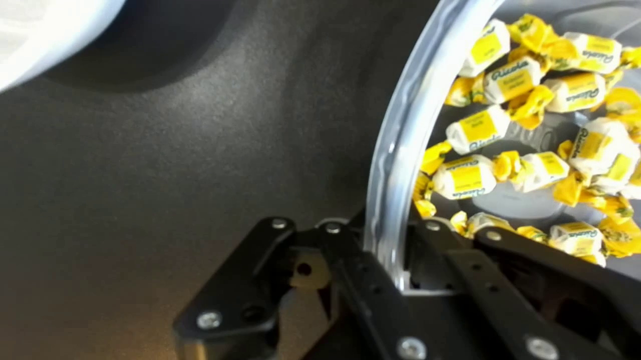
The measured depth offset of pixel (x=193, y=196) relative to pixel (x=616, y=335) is 118 mm.
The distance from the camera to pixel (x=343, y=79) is 185 mm.
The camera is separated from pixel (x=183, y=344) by 77 mm.
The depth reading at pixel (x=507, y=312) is 78 mm.
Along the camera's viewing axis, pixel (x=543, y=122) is 183 mm out.
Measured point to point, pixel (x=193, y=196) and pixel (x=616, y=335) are 190 mm apart.
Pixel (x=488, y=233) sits 125 mm from the camera.
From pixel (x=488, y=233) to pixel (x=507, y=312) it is 50 mm.
